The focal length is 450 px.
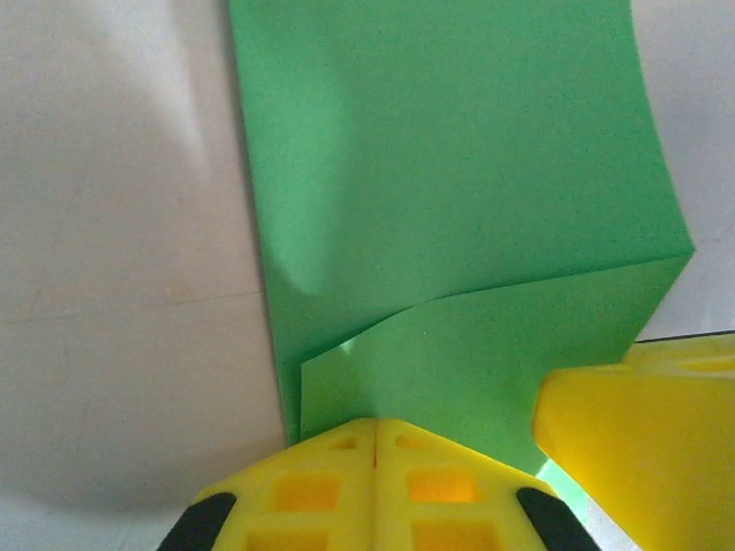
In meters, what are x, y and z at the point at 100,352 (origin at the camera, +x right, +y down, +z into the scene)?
(-0.038, 0.011, 0.064)

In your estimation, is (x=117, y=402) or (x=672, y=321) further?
(x=672, y=321)

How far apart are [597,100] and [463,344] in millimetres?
68

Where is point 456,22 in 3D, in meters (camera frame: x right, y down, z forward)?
(0.016, -0.047, 0.083)

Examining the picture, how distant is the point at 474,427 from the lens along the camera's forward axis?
0.11 meters

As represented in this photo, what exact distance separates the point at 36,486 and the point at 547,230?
0.358ft

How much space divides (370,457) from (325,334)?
0.074 ft

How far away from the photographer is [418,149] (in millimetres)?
85

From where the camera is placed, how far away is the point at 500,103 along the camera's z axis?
93 millimetres

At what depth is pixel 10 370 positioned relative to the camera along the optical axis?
0.06 metres

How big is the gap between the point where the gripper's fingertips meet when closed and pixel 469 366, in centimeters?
2.8

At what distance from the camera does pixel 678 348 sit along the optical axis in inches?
4.40

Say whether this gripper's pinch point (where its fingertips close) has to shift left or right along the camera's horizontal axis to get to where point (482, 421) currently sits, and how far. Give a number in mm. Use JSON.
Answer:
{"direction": "right", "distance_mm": 26}

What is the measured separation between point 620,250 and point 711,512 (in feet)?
0.26

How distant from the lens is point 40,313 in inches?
2.34

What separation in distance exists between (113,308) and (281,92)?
0.04m

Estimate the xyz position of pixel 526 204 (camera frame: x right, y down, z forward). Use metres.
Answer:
(0.036, -0.016, 0.104)

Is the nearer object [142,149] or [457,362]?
[142,149]

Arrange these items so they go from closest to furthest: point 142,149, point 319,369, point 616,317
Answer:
point 142,149 → point 319,369 → point 616,317

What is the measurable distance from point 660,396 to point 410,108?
64mm

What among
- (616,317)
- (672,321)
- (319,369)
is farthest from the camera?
(672,321)

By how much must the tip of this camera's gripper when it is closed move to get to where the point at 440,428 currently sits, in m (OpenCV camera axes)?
(0.015, 0.000, 0.009)

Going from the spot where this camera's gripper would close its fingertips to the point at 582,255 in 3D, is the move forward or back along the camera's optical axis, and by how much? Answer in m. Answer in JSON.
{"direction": "forward", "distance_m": 0.025}

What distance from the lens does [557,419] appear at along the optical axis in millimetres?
91

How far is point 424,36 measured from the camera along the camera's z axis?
0.08 meters

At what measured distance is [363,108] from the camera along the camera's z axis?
3.05 inches
